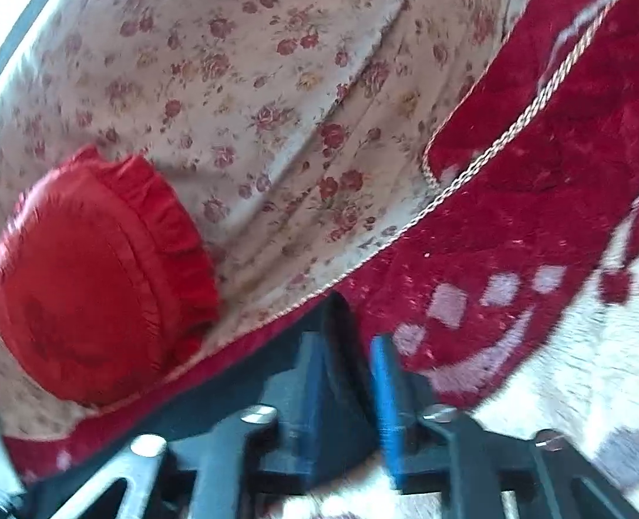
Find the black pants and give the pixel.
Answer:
[342, 330]

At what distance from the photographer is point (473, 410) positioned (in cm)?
14.5

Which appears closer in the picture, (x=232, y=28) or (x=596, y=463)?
(x=596, y=463)

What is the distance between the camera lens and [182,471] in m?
0.065

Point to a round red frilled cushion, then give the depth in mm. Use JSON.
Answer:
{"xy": [98, 283], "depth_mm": 336}

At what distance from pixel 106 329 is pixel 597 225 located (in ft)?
1.475

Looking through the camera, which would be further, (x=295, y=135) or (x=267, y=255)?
(x=267, y=255)

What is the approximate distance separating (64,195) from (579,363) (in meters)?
0.437

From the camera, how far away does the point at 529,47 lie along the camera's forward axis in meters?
0.227

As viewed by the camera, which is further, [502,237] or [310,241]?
[310,241]

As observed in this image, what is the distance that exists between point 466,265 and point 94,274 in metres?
0.351

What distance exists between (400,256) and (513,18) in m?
0.279

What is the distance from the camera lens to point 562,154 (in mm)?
176

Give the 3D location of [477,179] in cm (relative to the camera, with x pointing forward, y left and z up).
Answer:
(22.2, -10.5, 5.3)

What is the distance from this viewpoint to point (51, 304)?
0.341 m

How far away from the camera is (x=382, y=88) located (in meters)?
0.327

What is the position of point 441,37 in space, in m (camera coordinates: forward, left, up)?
(0.300, -0.120, 0.223)

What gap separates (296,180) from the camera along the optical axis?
0.367 m

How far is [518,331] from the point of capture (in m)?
0.151
